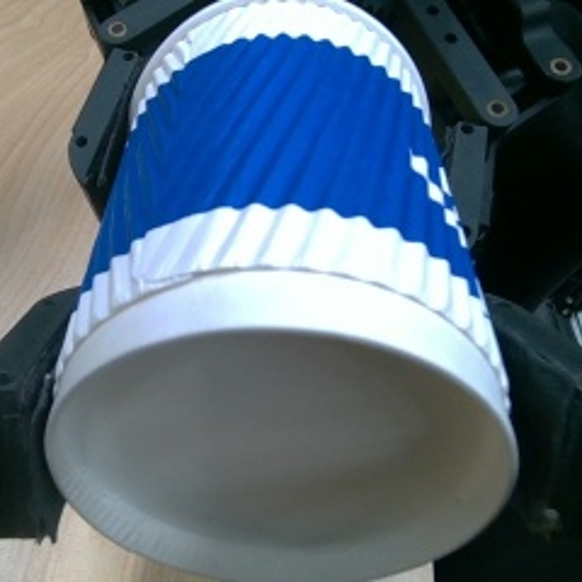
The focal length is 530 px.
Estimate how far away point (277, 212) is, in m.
0.060
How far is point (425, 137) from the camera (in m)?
0.083
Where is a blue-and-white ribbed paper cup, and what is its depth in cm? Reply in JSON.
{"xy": [280, 435], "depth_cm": 6.7}
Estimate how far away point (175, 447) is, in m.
0.069
